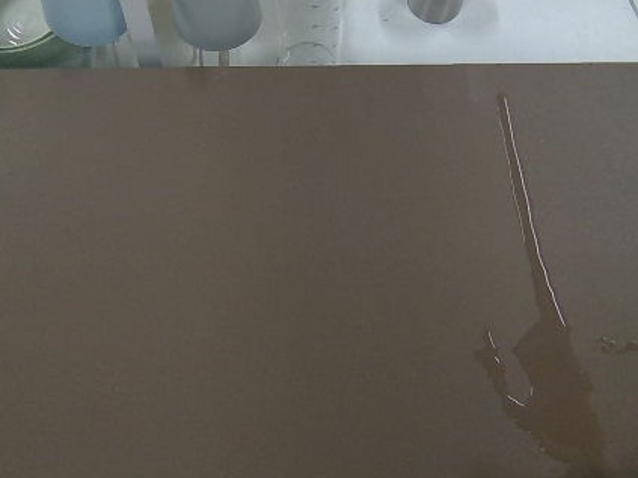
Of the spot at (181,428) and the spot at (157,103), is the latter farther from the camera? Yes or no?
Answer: Yes
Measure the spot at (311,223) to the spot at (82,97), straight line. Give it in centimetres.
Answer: 20.3 cm
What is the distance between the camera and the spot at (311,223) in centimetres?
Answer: 50.9 cm
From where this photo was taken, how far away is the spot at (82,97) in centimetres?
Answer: 53.7 cm
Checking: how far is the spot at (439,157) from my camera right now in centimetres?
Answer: 53.3 cm
